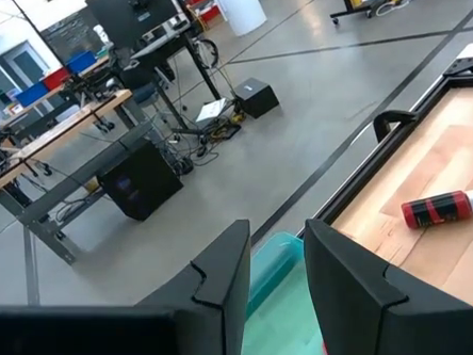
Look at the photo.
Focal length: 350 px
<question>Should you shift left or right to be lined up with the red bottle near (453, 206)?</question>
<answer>right</answer>
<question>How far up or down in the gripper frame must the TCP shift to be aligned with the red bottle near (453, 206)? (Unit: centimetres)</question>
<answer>down by 12.8 centimetres</answer>
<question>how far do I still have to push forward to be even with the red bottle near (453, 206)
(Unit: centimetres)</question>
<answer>28.9 centimetres</answer>
